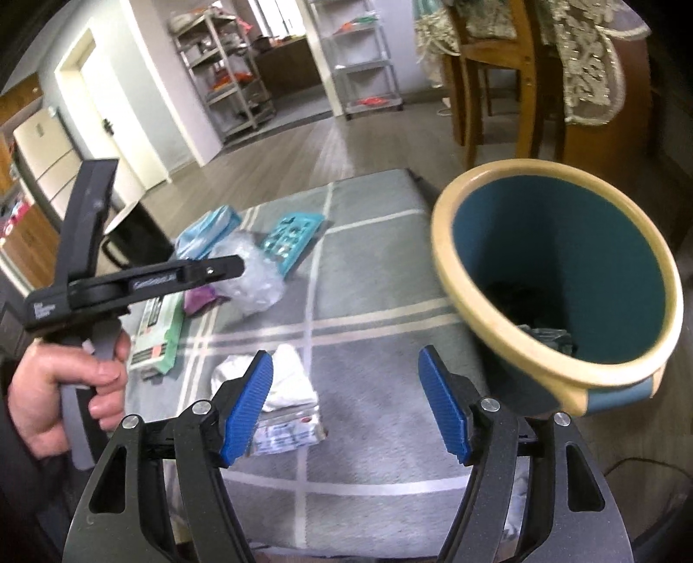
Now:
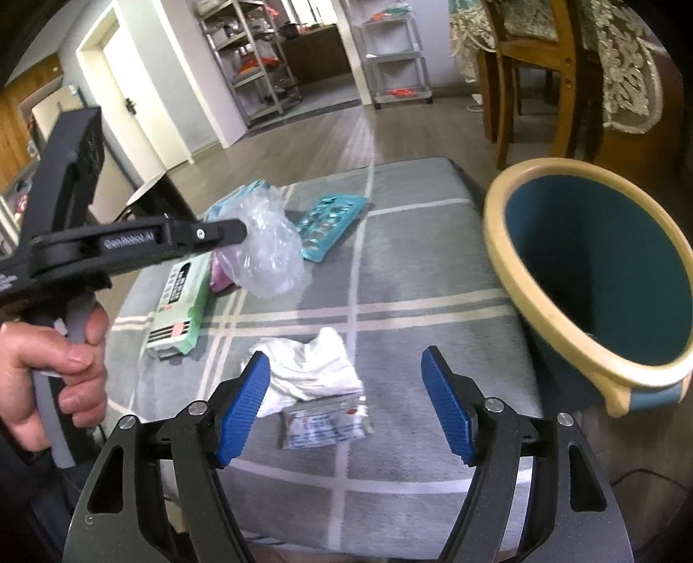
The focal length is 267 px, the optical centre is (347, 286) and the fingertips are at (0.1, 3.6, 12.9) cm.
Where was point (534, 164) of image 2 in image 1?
[487, 169]
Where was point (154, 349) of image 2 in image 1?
[137, 370]
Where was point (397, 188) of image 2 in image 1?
[354, 204]
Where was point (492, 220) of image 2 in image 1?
[438, 231]
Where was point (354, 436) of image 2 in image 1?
[310, 443]
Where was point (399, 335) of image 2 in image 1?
[350, 348]
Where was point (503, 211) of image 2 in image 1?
[452, 220]
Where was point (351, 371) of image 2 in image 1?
[307, 383]
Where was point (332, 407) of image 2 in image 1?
[290, 416]
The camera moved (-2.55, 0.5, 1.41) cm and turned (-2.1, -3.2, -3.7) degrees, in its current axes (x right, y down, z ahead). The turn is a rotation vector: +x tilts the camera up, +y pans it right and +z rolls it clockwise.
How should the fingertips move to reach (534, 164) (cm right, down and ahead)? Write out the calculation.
Match in image 1: (487, 169)
Lens distortion: too large to triangulate
Depth by eye ≈ 20.8 cm
Right of the camera ≈ 19.6 cm
Down from the camera ≈ -12.8 cm
From the fingertips = (right, down, depth) − fingertips = (19.6, -12.8, 20.8) − (0.1, 3.6, 12.9) = (19.5, -16.4, 7.9) cm
Would the fingertips close on that exact spot? no
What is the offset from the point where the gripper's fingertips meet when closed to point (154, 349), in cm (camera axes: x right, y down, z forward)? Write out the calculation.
Match in image 1: (137, 370)
Lens distortion: too large to triangulate
Depth by eye ≈ 21.8 cm
Right of the camera ≈ -20.0 cm
Down from the camera ≈ 6.5 cm
From the fingertips = (right, down, depth) − fingertips = (-20.0, 6.5, 21.8) − (0.1, 3.6, 12.9) = (-20.1, 2.9, 8.9) cm
Would the fingertips close on that exact spot? no
